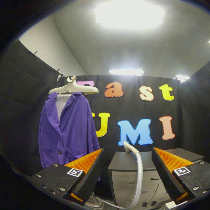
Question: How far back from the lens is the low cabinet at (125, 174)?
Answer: 32.0 cm

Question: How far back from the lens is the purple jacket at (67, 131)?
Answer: 45.2 cm

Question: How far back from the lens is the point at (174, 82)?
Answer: 100.8 cm

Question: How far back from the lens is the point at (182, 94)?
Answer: 88.1 cm

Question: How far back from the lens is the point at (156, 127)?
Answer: 84.6 cm

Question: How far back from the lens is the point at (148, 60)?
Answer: 217.7 cm

